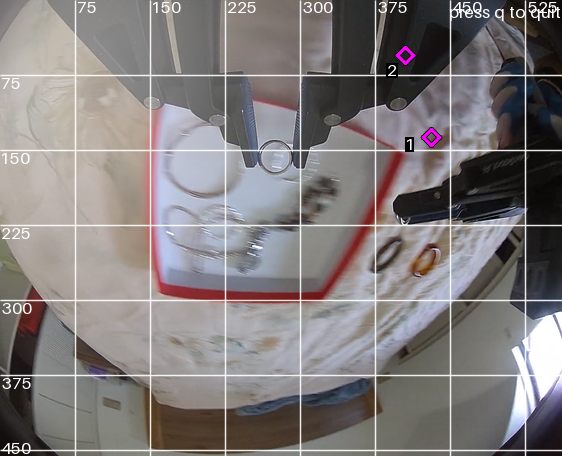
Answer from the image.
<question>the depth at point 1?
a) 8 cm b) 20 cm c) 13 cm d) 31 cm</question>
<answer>b)</answer>
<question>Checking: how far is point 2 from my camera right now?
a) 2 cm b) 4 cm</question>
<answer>b)</answer>
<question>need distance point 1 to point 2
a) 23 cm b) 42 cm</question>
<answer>a)</answer>
